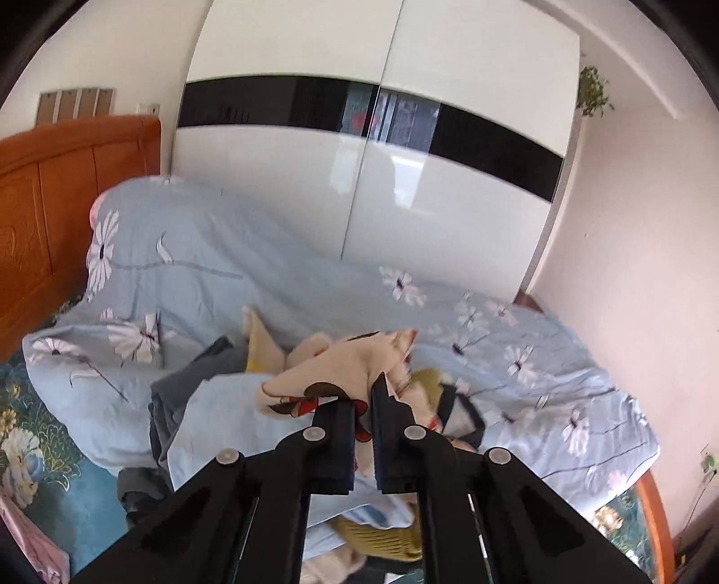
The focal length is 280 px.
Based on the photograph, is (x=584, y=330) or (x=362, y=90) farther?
(x=584, y=330)

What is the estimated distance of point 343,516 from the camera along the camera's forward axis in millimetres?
244

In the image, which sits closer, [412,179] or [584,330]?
[412,179]

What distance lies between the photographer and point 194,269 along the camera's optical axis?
0.556 metres

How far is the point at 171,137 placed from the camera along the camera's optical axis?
1043mm

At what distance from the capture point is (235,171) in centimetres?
118.0

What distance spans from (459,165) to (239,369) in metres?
1.257

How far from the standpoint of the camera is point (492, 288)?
4.642 ft

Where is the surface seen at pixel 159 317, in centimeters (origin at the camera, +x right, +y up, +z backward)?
(-48.0, -2.2, -54.2)

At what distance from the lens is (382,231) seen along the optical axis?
1.315 metres

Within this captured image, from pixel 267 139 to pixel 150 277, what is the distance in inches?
36.79

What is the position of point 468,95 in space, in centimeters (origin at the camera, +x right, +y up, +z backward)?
(52.0, 100.3, -93.5)

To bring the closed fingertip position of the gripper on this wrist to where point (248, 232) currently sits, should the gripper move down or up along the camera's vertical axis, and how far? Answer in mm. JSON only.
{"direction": "up", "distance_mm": 244}

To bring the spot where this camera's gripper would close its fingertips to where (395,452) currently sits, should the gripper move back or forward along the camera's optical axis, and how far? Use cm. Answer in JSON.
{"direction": "back", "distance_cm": 4.9}

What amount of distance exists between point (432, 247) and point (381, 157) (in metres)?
0.511

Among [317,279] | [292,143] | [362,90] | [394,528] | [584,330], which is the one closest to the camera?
[394,528]

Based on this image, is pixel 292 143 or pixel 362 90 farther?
pixel 292 143

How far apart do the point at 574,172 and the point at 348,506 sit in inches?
135.93

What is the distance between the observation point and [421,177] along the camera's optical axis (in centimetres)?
117.3

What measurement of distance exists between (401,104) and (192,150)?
1.099 metres

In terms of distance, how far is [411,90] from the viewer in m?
0.956

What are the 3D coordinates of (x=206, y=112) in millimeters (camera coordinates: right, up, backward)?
(-791, 1020, -1010)

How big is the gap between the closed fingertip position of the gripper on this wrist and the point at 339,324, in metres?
0.600

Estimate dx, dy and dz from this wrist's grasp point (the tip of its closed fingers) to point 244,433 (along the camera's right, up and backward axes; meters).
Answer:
(-0.131, -0.106, -0.143)

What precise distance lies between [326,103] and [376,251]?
78.6 centimetres

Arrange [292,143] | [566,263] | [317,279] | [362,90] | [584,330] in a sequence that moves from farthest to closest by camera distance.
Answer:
[566,263] → [584,330] → [292,143] → [362,90] → [317,279]

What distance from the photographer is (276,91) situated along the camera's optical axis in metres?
0.976
